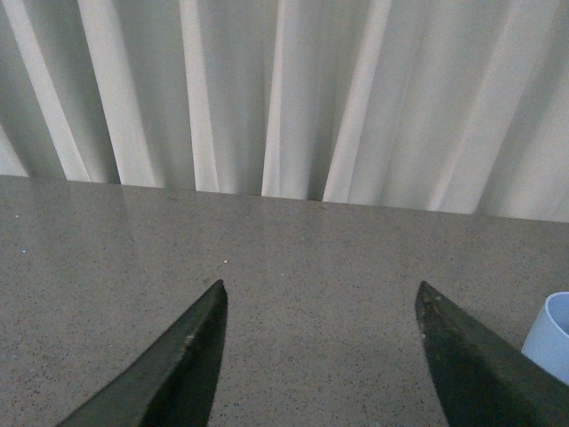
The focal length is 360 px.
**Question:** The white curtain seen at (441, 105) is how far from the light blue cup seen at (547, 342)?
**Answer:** 379 millimetres

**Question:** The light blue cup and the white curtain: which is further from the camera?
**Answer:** the white curtain

